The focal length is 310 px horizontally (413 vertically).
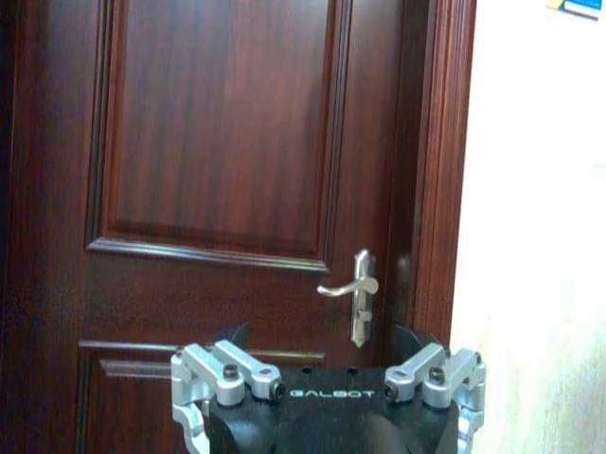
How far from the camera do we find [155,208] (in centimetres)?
54.4

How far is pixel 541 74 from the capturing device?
0.564 meters

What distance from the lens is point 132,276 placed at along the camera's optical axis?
53.3cm

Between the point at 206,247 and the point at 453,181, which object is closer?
the point at 453,181

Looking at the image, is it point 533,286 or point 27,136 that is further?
point 533,286

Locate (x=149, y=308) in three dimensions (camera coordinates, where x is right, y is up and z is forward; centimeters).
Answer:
(-27.8, -10.9, 53.7)

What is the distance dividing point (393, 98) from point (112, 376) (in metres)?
0.645

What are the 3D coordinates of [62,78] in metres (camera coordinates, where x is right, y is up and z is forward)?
(-0.412, 0.185, 0.517)

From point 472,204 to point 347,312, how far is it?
10.59 inches

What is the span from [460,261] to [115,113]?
63.2 cm

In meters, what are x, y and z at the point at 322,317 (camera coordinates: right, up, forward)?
(0.028, -0.130, 0.586)

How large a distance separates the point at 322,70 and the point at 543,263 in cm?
49.1

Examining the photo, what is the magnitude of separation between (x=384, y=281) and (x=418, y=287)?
86 millimetres

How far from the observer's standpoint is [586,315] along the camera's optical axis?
57.8 cm

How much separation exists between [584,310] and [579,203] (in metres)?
0.151

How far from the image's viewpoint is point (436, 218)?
0.512 meters

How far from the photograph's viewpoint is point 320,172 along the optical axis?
1.953 feet

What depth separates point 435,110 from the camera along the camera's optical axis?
520mm

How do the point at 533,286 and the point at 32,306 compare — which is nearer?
the point at 32,306

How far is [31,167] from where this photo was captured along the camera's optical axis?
20.05 inches

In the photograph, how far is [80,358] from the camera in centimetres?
52.1
